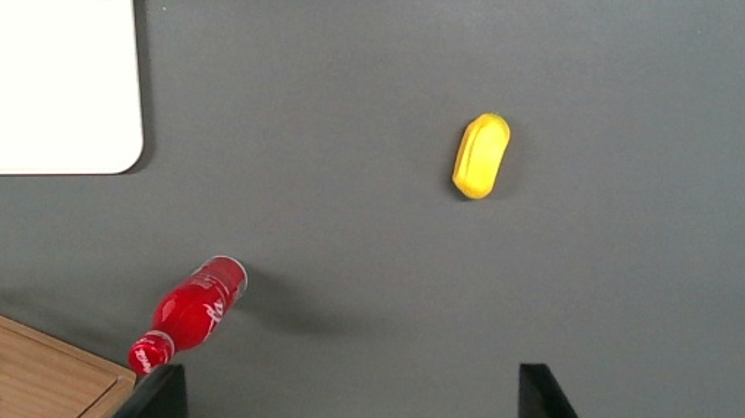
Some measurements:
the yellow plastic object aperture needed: 3.8 cm
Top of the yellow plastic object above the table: 4.9 cm
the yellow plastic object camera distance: 52.6 cm
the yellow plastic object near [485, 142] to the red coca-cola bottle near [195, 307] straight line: 29.9 cm
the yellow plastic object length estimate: 8.1 cm
